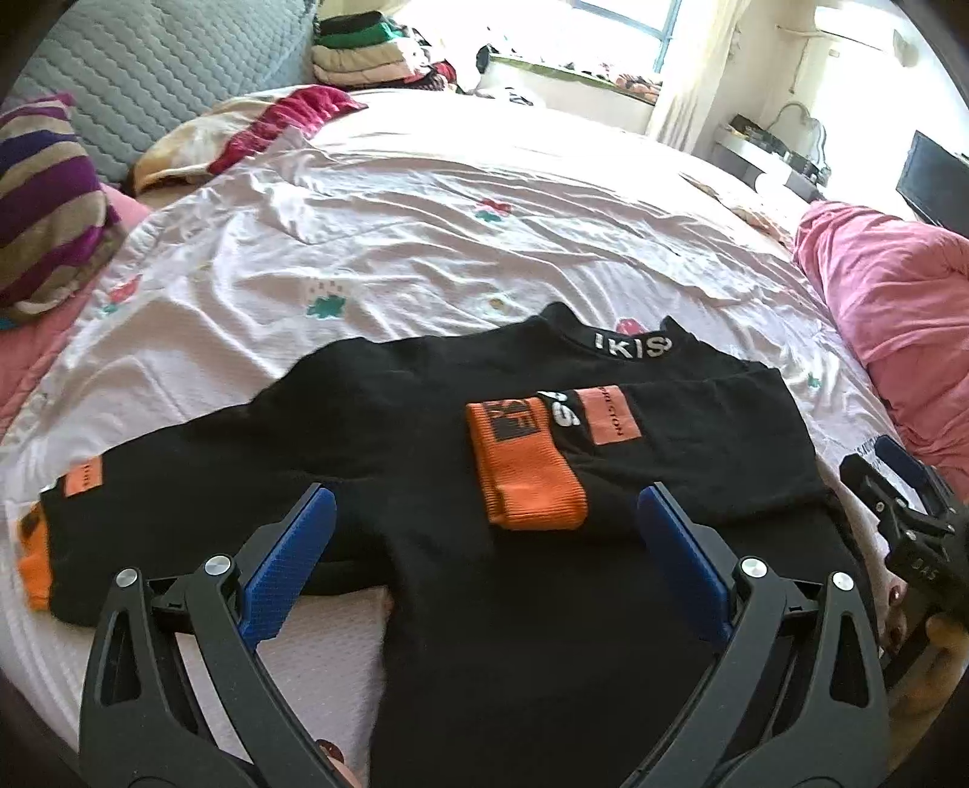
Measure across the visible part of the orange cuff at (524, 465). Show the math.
Real span ~ 5.2 cm
Endpoints: (478, 475), (563, 458)
Span in pixels = sqrt((563 - 478)**2 + (475 - 458)**2) = 87 px
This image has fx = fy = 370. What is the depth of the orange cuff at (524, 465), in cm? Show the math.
Depth = focal length * real span / span in pixels = 370 * 5.2 / 87 = 22.1 cm
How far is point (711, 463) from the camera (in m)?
0.247
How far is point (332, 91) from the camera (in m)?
0.722
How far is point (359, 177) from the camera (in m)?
0.474
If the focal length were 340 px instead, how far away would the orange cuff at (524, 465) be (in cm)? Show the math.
Depth = focal length * real span / span in pixels = 340 * 5.2 / 87 = 20.3 cm
